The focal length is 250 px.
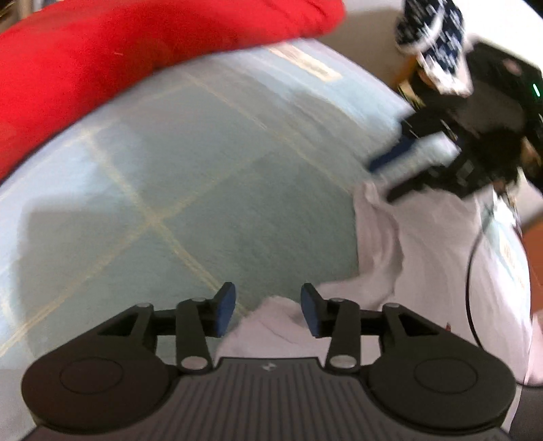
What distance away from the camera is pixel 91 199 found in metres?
0.196

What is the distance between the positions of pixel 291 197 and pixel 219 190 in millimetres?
71

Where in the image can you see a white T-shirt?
(428,251)

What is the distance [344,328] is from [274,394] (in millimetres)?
41

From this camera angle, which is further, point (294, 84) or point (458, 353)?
point (294, 84)

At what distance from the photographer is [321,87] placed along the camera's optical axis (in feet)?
1.345

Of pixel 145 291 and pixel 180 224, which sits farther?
pixel 180 224

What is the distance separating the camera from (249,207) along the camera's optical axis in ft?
0.757

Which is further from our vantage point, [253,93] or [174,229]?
[253,93]

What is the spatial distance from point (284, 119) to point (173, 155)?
0.161m

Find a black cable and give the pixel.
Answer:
(468, 288)

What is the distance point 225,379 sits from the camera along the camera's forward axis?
5.5cm

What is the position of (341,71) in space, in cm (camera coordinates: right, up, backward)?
(16.7, 37.0, -49.0)

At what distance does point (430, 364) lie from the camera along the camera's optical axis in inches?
2.11

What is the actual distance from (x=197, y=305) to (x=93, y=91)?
1.014 ft

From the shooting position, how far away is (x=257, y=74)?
373mm

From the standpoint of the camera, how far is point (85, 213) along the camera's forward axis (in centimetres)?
18.8

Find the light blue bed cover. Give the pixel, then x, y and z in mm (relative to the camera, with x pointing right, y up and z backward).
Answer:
(163, 176), at (-104, 51, -227)

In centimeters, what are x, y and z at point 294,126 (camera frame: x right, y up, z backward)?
(3.3, 13.8, -31.9)

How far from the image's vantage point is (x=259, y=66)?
0.394 meters
